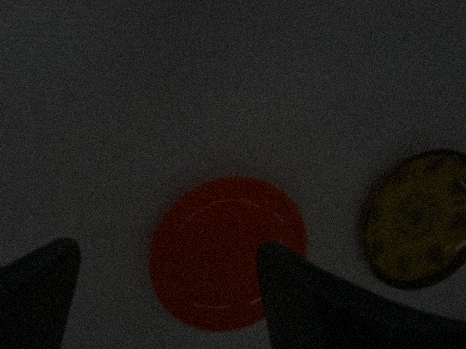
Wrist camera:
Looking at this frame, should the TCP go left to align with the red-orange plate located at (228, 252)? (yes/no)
No
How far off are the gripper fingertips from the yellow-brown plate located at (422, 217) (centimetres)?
34.2 cm
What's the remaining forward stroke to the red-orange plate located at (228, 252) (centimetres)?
9.6 cm
